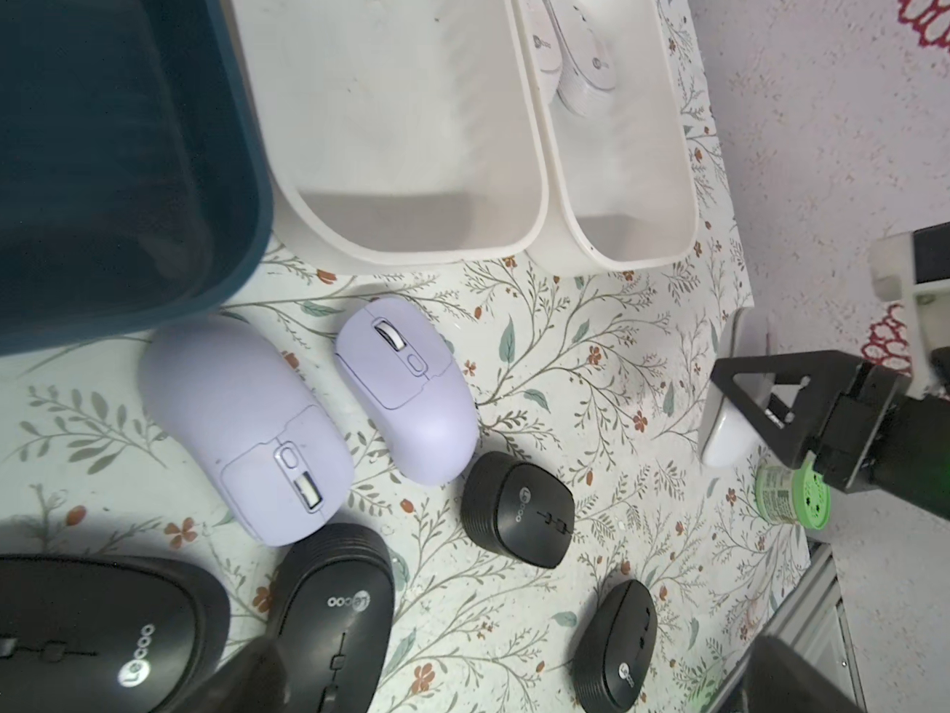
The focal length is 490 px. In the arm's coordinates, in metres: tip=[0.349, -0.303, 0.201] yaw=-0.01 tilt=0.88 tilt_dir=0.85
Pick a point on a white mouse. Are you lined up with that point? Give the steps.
White mouse: pixel (229, 399)
Going straight down, the gripper lands at: (290, 546)
Error right in the picture ≈ -0.033 m
Error up in the picture ≈ 0.063 m
Picture right, in the arm's axes = (cos(yaw), sin(yaw)) = (cos(-0.01), sin(-0.01)) = (1.000, -0.010)
Picture up, in the arm's axes = (-sin(yaw), cos(yaw)) = (0.010, 1.000)
Move = error right · picture right + error up · picture up = -0.033 · (1.000, -0.010) + 0.063 · (0.010, 1.000) = (-0.032, 0.063) m
Goal = tip + move = (0.349, -0.303) + (-0.032, 0.063) = (0.317, -0.240) m
Distance to move = √((-0.032)² + 0.063²) = 0.071 m
Lined up (within 0.02 m)? 0.071 ≥ 0.02, so no
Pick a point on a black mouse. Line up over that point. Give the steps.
Black mouse: pixel (612, 659)
Going straight down, the gripper lands at: (290, 546)
Error right in the picture ≈ 0.218 m
Error up in the picture ≈ -0.094 m
Picture right, in the arm's axes = (cos(yaw), sin(yaw)) = (cos(-0.01), sin(-0.01)) = (1.000, -0.010)
Picture up, in the arm's axes = (-sin(yaw), cos(yaw)) = (0.010, 1.000)
Move = error right · picture right + error up · picture up = 0.218 · (1.000, -0.010) + (-0.094) · (0.010, 1.000) = (0.217, -0.096) m
Goal = tip + move = (0.349, -0.303) + (0.217, -0.096) = (0.566, -0.399) m
Distance to move = √(0.217² + (-0.096)²) = 0.237 m
Lined up already (within 0.02 m)? 0.237 ≥ 0.02, so no
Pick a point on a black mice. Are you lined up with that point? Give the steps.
Black mice: pixel (44, 644)
Going straight down, the gripper lands at: (290, 546)
Error right in the picture ≈ -0.083 m
Error up in the picture ≈ -0.024 m
Picture right, in the arm's axes = (cos(yaw), sin(yaw)) = (cos(-0.01), sin(-0.01)) = (1.000, -0.010)
Picture up, in the arm's axes = (-sin(yaw), cos(yaw)) = (0.010, 1.000)
Move = error right · picture right + error up · picture up = -0.083 · (1.000, -0.010) + (-0.024) · (0.010, 1.000) = (-0.083, -0.023) m
Goal = tip + move = (0.349, -0.303) + (-0.083, -0.023) = (0.266, -0.326) m
Distance to move = √((-0.083)² + (-0.023)²) = 0.086 m
Lined up (within 0.02 m)? 0.086 ≥ 0.02, so no
